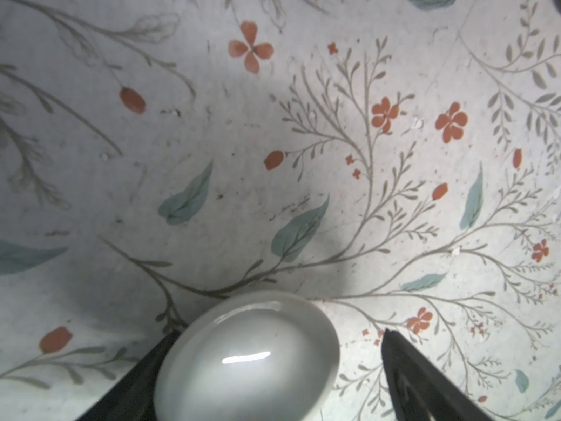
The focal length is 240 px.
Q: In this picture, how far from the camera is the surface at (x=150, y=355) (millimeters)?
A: Approximately 79 mm.
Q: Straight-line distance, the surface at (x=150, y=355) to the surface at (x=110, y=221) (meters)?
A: Approximately 0.04 m.
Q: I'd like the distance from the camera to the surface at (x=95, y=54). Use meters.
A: Approximately 0.07 m.
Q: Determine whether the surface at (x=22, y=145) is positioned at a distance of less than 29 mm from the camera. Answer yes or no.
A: No.
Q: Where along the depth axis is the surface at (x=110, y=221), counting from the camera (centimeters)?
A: Approximately 8 cm.
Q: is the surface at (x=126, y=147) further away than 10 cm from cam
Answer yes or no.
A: No.
